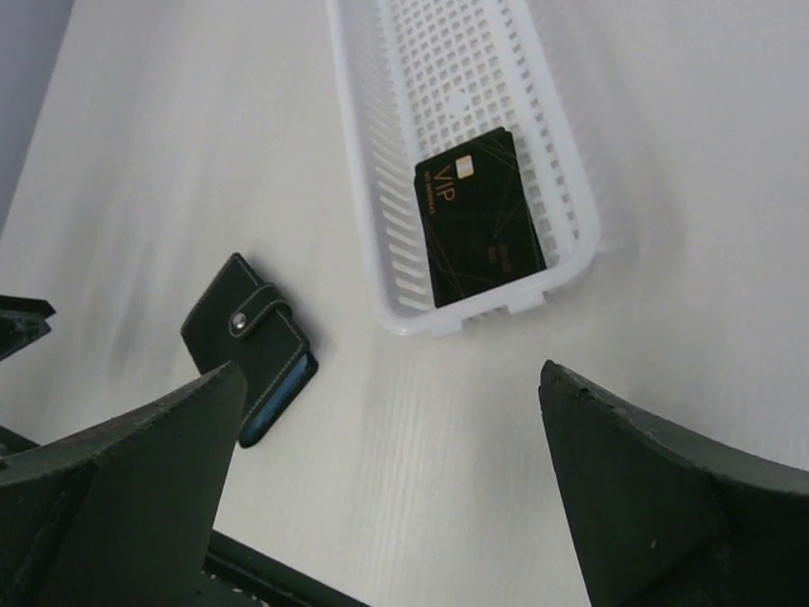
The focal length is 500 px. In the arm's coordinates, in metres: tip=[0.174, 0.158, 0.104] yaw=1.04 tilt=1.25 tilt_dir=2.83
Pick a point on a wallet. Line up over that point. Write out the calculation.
Wallet: at (248, 344)
Spot straight below the gripper: (506, 407)
Error right in the picture ≈ -0.153 m
Error up in the picture ≈ 0.043 m
Picture right, in the arm's axes = (cos(yaw), sin(yaw)) = (cos(1.04), sin(1.04)) = (0.506, 0.862)
Picture up, in the arm's axes = (-sin(yaw), cos(yaw)) = (-0.862, 0.506)
Move = error right × picture right + error up × picture up = -0.153 × (0.506, 0.862) + 0.043 × (-0.862, 0.506) = (-0.114, -0.110) m
New position = tip + move = (0.174, 0.158) + (-0.114, -0.110) = (0.060, 0.048) m
Distance to move = √((-0.114)² + (-0.110)²) = 0.158 m
Lined up before moving (within 0.02 m)? 0.158 ≥ 0.02, so no
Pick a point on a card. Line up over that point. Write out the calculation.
Card: at (479, 219)
Spot straight below the gripper: (506, 407)
Error right in the picture ≈ -0.003 m
Error up in the picture ≈ 0.090 m
Picture right, in the arm's axes = (cos(yaw), sin(yaw)) = (cos(1.04), sin(1.04)) = (0.506, 0.862)
Picture up, in the arm's axes = (-sin(yaw), cos(yaw)) = (-0.862, 0.506)
Move = error right × picture right + error up × picture up = -0.003 × (0.506, 0.862) + 0.090 × (-0.862, 0.506) = (-0.079, 0.043) m
New position = tip + move = (0.174, 0.158) + (-0.079, 0.043) = (0.095, 0.201) m
Distance to move = √((-0.079)² + 0.043²) = 0.090 m
Lined up before moving (within 0.02 m)? 0.090 ≥ 0.02, so no
